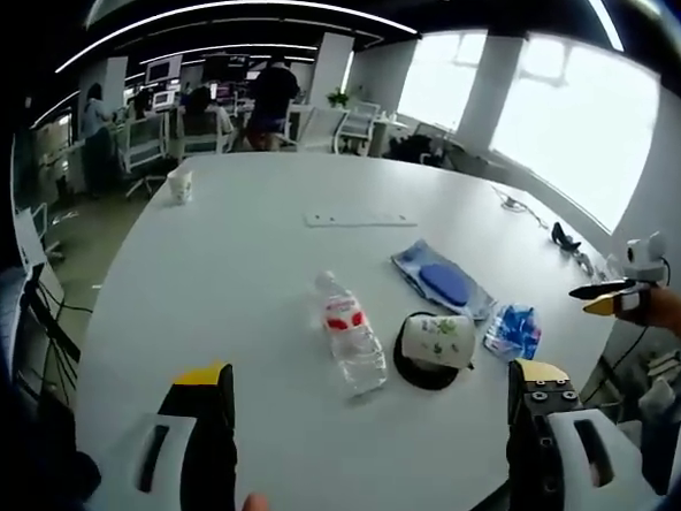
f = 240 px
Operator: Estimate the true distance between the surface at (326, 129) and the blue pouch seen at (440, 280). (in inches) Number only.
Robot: 80
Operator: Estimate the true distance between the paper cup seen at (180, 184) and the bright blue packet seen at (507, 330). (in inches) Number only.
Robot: 31
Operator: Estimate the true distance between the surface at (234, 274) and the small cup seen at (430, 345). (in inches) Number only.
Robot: 13
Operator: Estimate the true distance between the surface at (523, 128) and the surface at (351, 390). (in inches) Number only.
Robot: 113
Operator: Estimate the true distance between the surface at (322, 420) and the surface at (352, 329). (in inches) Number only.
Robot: 4
